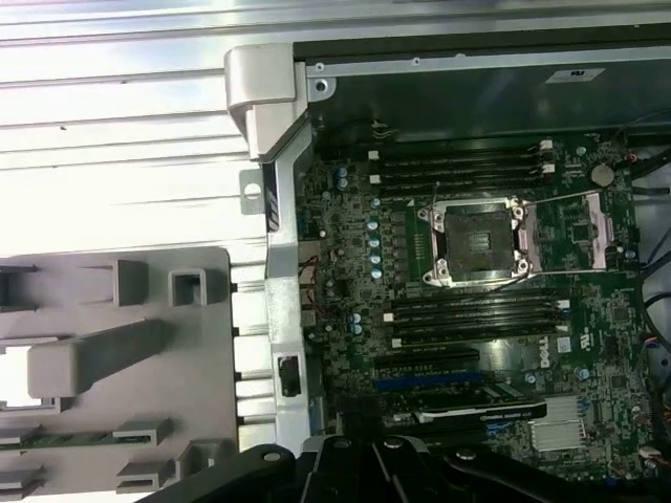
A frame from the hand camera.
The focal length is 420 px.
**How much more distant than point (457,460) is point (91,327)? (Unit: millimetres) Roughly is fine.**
Something like 255 millimetres.

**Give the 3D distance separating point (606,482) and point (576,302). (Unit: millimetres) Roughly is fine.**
About 159 millimetres apart.

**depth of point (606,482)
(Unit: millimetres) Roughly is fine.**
I'd say 357 millimetres.

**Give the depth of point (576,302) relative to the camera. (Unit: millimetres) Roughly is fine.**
362 millimetres, roughly.

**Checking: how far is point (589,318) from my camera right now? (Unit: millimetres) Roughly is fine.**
Roughly 361 millimetres.

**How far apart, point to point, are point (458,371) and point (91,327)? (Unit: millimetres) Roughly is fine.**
About 323 millimetres apart.

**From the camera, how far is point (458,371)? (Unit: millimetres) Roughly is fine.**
It's 356 millimetres away.

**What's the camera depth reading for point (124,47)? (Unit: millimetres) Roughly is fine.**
Close to 379 millimetres.

